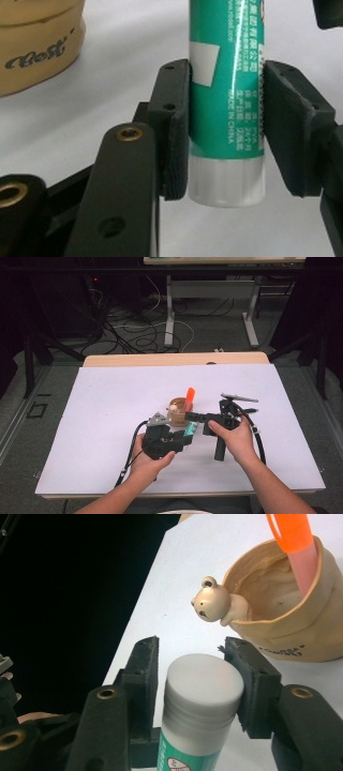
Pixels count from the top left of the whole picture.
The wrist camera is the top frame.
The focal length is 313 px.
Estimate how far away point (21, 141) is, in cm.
17.0
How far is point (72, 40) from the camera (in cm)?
18.3
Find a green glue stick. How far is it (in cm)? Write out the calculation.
Pixel: (227, 20)
Opposite edges: (191, 76), (261, 76)
Span in pixels = 261 − 191 = 70 px
True span ≈ 2.0 cm
Distance = focal length × true span ÷ span in pixels = 313 × 2.0 ÷ 70 = 8.9 cm
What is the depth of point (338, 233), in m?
0.07
